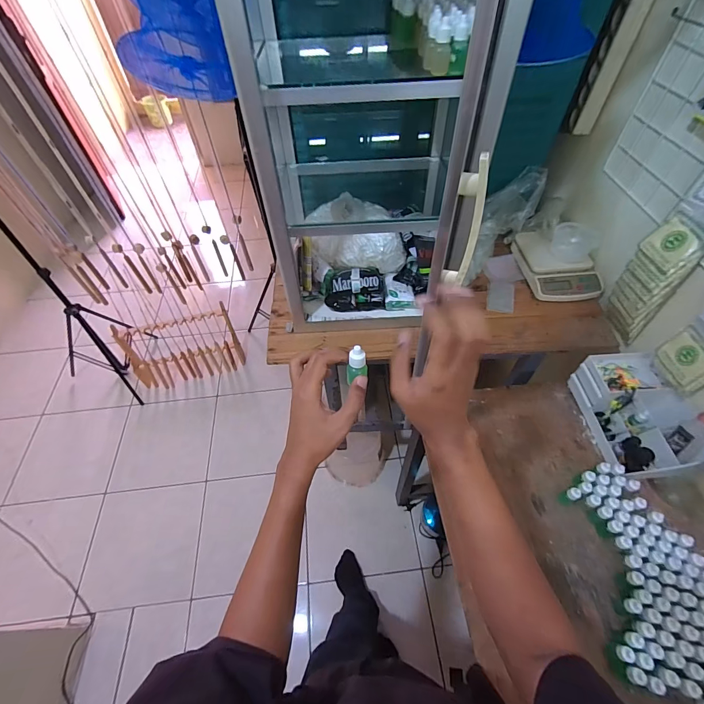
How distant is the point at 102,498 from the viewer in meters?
1.372

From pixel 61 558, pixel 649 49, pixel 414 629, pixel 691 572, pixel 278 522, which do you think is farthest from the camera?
pixel 61 558

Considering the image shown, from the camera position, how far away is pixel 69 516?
1.329m

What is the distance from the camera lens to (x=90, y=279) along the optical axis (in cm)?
125.2

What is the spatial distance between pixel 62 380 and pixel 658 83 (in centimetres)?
221.0

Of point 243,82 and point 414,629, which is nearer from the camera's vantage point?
point 243,82

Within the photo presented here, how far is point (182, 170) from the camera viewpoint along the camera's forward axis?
1098mm

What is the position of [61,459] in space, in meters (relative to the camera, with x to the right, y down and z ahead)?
(-1.194, 0.443, 1.461)

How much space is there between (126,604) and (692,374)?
5.506 ft

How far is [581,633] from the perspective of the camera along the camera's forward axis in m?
0.549

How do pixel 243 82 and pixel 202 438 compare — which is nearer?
pixel 243 82

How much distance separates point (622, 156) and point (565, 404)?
53.7 centimetres

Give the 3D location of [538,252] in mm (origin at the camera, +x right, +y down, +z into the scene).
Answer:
(468, -250, 893)

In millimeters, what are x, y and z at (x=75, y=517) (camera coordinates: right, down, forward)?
(-1034, 619, 1332)

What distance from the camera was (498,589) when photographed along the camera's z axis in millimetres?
332

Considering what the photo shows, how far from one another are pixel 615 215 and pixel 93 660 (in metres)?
1.898

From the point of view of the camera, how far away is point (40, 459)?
146.5 centimetres

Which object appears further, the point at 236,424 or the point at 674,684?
the point at 236,424

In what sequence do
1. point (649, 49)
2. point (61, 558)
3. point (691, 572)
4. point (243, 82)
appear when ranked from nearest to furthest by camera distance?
point (243, 82) < point (691, 572) < point (649, 49) < point (61, 558)

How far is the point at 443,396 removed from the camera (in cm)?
33.2

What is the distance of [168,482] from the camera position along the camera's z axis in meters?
1.416

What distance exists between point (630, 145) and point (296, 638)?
1.556 metres

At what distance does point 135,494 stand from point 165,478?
0.119 m
